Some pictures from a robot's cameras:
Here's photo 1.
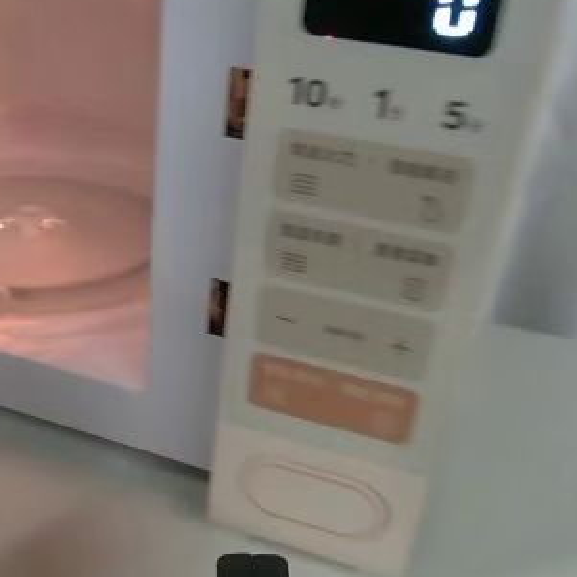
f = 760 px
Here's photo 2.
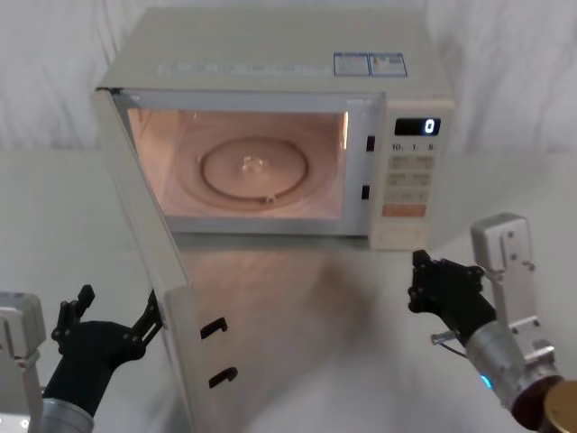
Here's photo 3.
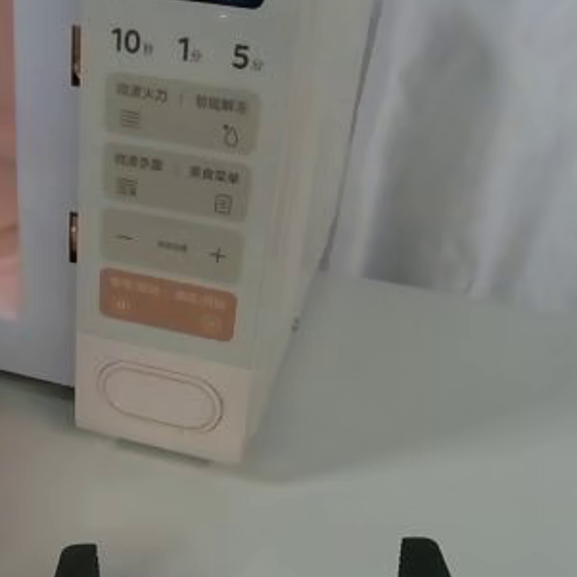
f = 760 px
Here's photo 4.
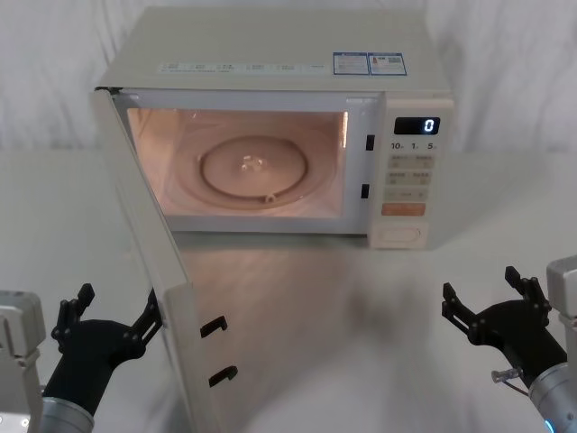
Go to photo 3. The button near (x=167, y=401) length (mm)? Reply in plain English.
It's 58 mm long.
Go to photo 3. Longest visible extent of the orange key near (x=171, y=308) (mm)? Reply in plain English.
Roughly 58 mm.
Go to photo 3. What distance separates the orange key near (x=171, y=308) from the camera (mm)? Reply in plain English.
Close to 314 mm.
